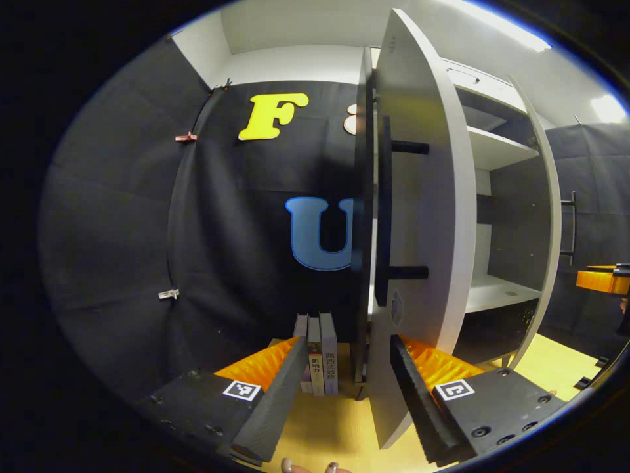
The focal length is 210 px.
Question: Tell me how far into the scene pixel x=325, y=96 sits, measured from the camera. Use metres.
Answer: 0.787 m

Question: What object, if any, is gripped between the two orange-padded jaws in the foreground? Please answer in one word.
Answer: Nothing

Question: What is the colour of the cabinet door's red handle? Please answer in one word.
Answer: Black

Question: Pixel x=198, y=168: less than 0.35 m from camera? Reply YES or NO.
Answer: NO

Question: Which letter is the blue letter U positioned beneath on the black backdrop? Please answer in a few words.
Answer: The yellow letter F

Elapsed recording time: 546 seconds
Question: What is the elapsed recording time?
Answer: The elapsed recording time is 546 seconds.

